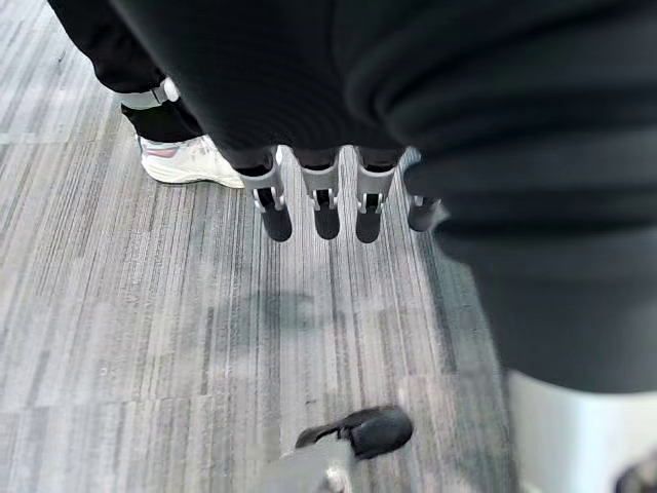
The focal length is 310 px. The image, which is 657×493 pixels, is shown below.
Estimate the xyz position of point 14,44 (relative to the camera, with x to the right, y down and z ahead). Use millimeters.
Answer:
(-846, -555, 789)

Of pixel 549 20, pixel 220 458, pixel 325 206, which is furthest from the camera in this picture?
pixel 220 458

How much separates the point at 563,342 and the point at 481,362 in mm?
530

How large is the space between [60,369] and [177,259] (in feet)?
0.817

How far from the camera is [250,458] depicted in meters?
0.486

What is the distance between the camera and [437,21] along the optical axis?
0.047 metres

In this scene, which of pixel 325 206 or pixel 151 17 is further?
pixel 325 206

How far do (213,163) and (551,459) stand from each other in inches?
24.87

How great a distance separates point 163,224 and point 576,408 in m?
0.674

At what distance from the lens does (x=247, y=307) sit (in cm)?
55.9

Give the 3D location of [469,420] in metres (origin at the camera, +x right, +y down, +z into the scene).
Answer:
(0.214, 0.265, 0.501)

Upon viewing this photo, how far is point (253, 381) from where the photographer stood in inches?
20.49

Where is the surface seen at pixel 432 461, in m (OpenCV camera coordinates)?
(0.150, 0.321, 0.485)

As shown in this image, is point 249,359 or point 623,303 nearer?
point 623,303

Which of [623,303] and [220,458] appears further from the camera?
[220,458]

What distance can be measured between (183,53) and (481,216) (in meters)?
0.071

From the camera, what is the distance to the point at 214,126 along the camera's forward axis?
0.280ft

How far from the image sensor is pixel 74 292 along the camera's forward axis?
1.817 ft

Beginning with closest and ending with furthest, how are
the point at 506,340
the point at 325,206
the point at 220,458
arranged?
1. the point at 506,340
2. the point at 325,206
3. the point at 220,458

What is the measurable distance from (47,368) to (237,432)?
332 millimetres

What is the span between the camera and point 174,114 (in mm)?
498

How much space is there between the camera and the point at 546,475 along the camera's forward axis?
0.262 ft

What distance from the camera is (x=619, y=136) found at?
0.049 meters
